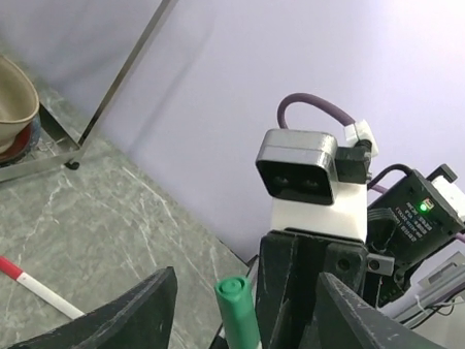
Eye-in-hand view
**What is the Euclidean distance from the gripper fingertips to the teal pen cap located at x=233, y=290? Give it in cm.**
1.5 cm

